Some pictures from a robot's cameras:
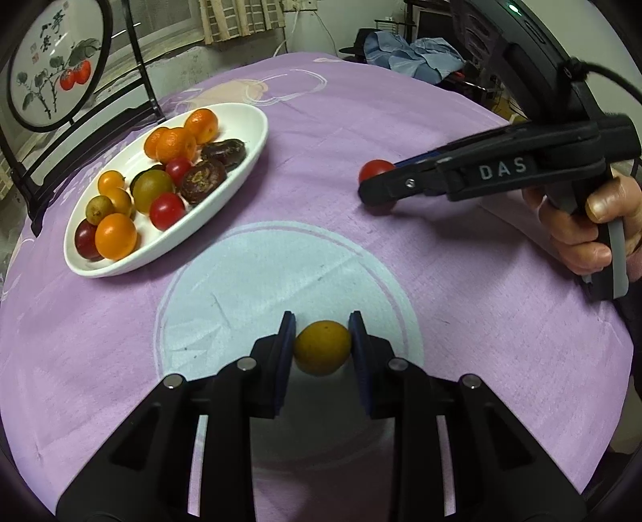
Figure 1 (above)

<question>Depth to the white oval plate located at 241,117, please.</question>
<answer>24.2 centimeters</answer>
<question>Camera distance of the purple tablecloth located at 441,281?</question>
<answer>14.0 centimeters</answer>
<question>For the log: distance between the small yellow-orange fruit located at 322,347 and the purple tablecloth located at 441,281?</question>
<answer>8.7 centimeters</answer>
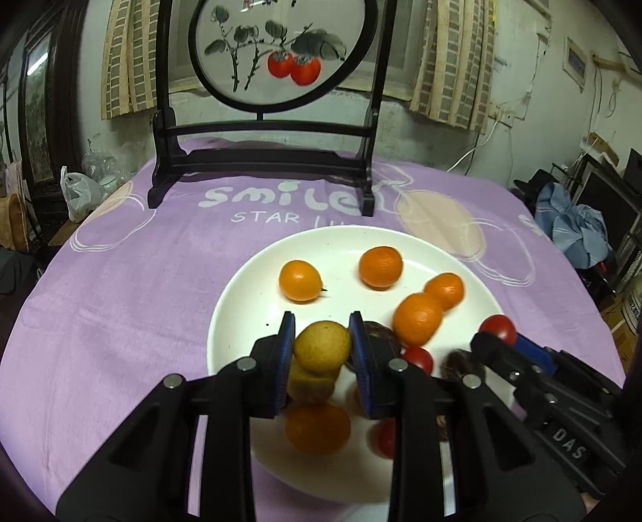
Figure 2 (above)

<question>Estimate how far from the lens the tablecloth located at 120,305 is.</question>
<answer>18.3 centimeters</answer>
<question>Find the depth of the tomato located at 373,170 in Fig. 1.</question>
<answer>15.4 centimeters</answer>
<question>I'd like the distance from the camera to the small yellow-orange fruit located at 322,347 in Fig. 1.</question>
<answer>10.1 centimeters</answer>
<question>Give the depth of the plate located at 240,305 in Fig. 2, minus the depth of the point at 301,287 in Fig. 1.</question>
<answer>4.8 centimeters</answer>
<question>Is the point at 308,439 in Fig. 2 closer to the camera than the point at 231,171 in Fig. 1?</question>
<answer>yes</answer>
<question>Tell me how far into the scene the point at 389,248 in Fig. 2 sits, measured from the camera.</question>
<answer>23.4 centimeters</answer>
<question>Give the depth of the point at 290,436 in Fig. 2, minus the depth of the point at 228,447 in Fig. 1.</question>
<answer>7.3 centimeters</answer>
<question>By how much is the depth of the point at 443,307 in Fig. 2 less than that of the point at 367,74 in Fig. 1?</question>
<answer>17.3 centimeters</answer>
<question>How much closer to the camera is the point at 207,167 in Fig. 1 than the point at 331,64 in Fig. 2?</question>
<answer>7.4 centimeters</answer>
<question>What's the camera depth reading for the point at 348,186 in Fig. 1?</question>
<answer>19.3 centimeters</answer>
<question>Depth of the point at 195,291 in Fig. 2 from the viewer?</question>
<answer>21.6 centimeters</answer>
